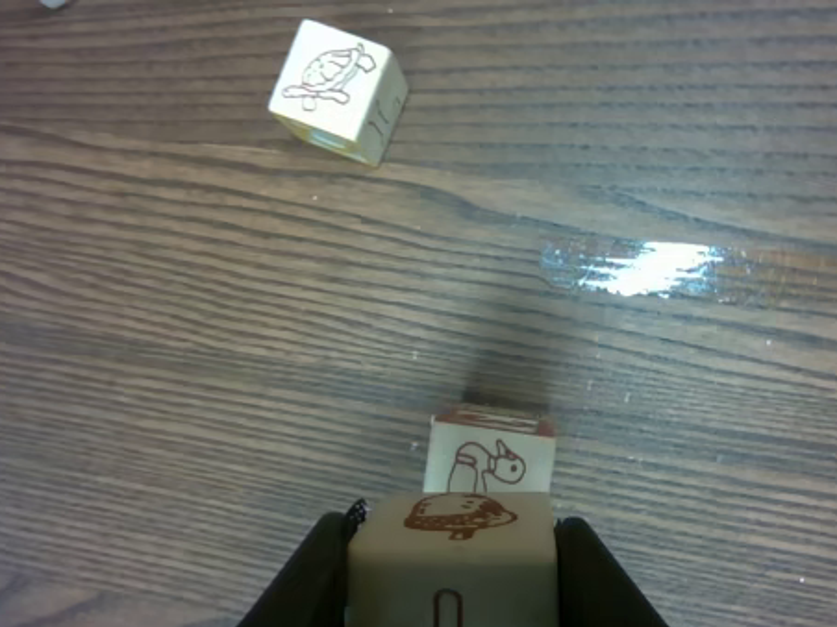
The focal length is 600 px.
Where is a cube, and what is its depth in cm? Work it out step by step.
Pixel: (452, 553)
Edges: (349, 579), (556, 579)
Apparent size = 556 - 349 = 207 px
Physical size ≈ 2.6 cm
Distance = focal length × physical size / apparent size = 600 × 2.6 / 207 = 7.5 cm
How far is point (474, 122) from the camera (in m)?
0.206
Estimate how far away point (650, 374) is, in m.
0.198
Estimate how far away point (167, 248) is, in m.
0.215
